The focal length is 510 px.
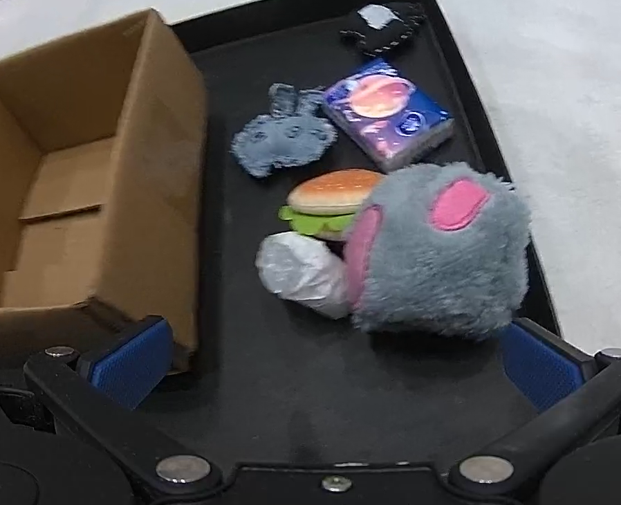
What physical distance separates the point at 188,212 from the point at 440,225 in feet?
0.445

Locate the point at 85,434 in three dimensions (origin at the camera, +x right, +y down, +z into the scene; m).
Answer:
(-0.033, 0.027, 0.068)

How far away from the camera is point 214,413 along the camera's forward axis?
0.798ft

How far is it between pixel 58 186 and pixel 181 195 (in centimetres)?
13.1

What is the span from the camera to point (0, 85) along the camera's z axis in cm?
29.4

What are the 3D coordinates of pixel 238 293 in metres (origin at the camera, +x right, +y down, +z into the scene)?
(-0.038, 0.022, 0.273)

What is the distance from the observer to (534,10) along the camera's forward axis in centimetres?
33.4

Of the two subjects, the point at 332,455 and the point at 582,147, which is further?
the point at 582,147

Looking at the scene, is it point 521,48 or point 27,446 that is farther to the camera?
point 521,48

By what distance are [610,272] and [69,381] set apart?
24.3cm

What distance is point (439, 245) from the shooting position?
6.95 inches

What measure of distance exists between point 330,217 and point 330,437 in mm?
104

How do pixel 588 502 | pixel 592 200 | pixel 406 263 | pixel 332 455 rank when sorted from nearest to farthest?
pixel 588 502 < pixel 406 263 < pixel 332 455 < pixel 592 200

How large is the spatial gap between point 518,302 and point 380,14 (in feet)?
0.754

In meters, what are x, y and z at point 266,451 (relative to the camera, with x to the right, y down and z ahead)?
(-0.021, 0.093, 0.229)

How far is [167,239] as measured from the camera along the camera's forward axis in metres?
0.235

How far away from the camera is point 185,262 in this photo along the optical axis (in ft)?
0.807

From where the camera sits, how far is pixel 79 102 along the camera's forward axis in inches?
12.31

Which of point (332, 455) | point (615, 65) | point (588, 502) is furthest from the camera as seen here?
point (615, 65)

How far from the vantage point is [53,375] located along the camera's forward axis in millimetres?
81

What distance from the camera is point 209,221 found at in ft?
0.984

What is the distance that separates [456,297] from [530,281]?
6.1 cm
